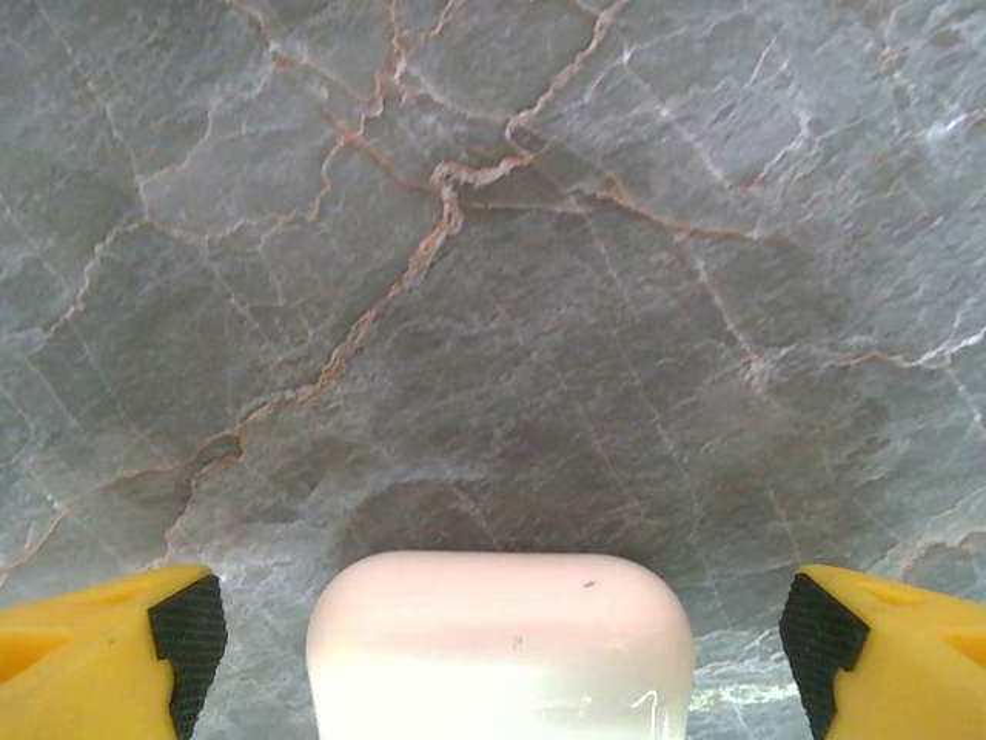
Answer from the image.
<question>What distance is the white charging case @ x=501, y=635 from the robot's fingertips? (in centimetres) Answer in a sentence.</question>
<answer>The gap from the gripper tips to the white charging case @ x=501, y=635 is around 0.8 centimetres.</answer>
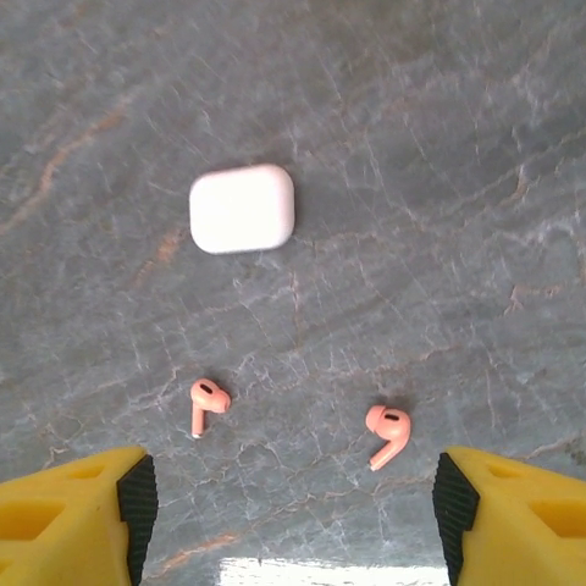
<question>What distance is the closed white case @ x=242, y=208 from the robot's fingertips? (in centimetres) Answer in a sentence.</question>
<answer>The gap from the gripper tips to the closed white case @ x=242, y=208 is around 17.6 centimetres.</answer>
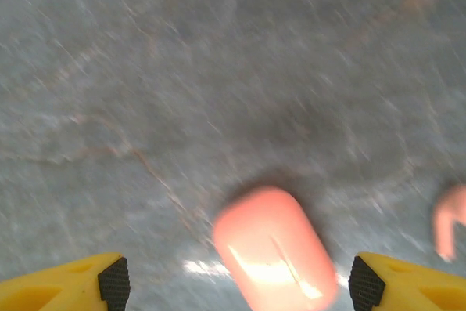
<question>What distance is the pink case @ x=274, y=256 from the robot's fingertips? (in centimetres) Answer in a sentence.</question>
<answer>The gap from the gripper tips to the pink case @ x=274, y=256 is around 4.5 centimetres.</answer>
